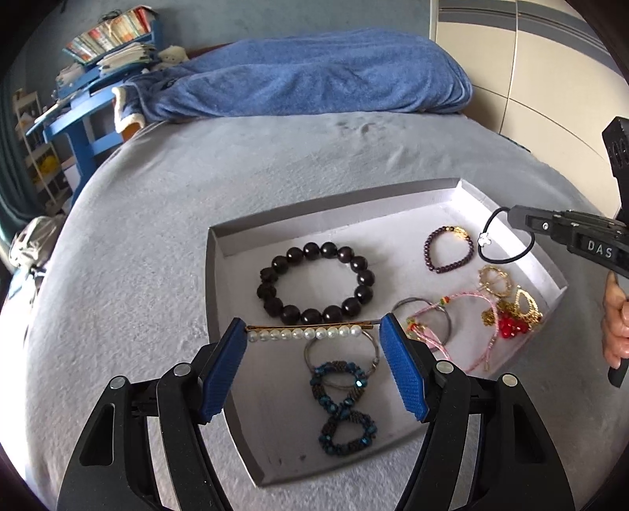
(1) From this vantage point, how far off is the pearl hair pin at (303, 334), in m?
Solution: 0.115 meters.
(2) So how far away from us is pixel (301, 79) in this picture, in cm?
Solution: 64.5 centimeters.
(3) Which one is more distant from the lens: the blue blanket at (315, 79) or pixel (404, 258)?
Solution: The blue blanket at (315, 79).
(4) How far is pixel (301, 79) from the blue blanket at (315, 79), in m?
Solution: 0.046 meters.
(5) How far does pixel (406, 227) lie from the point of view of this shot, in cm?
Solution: 23.7 centimeters.
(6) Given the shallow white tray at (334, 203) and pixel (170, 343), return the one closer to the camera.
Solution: Pixel (170, 343).
